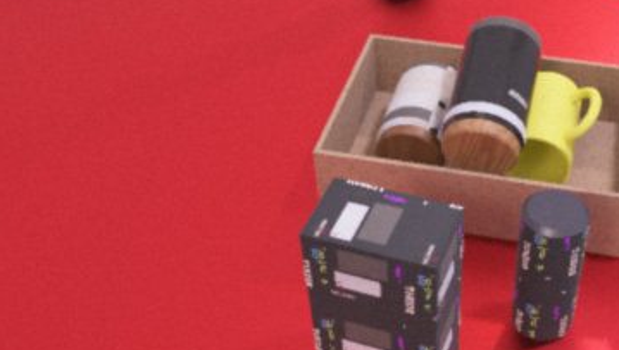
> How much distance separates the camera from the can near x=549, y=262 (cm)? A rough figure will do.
65 centimeters
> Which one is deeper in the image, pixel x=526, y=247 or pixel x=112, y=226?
Pixel x=112, y=226
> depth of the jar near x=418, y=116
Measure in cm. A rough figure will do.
83 centimeters
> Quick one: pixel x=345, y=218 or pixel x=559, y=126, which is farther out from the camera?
Pixel x=559, y=126
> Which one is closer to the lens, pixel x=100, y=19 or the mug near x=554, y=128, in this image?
The mug near x=554, y=128
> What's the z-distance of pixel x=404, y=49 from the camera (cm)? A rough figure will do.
94 centimeters
